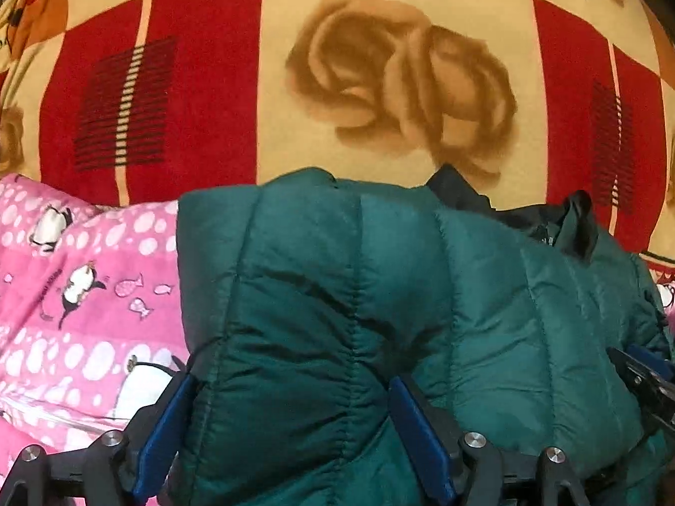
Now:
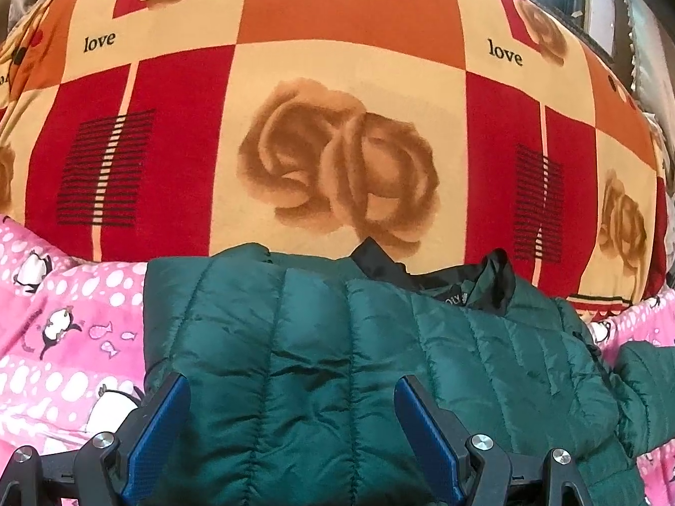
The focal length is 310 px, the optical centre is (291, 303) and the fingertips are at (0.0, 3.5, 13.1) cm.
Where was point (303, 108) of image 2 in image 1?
[358, 18]
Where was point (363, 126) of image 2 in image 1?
[430, 39]
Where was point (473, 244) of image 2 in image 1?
[554, 183]
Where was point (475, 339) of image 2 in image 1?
[575, 290]
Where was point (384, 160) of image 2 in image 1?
[457, 78]
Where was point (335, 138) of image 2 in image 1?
[400, 50]
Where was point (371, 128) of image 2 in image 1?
[440, 41]
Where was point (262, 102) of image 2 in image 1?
[307, 13]
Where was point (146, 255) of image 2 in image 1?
[180, 191]
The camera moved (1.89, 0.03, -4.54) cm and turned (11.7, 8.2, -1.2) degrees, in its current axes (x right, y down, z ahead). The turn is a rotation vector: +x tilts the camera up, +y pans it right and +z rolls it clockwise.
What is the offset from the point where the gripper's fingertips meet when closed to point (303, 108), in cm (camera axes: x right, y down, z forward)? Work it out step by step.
Same point in image 1: (358, 18)
Lens distortion: too large to triangulate
Estimated depth ≈ 25.9 cm
Right of the camera ≈ 1.1 cm
Down from the camera ≈ -19.0 cm
Offset = (right, down, depth) − fingertips = (1.1, -19.0, 25.9) − (0.0, 3.5, 13.1) = (1.1, -22.5, 12.8) cm
Between the fingers? no
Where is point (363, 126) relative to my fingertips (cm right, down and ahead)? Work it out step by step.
Same point in image 1: (430, 39)
Lens distortion: too large to triangulate
Estimated depth ≈ 26.2 cm
Right of the camera ≈ 7.0 cm
Down from the camera ≈ -17.3 cm
Offset = (right, down, depth) − fingertips = (7.0, -17.3, 26.2) − (0.0, 3.5, 13.1) = (7.0, -20.8, 13.1) cm
Between the fingers? no
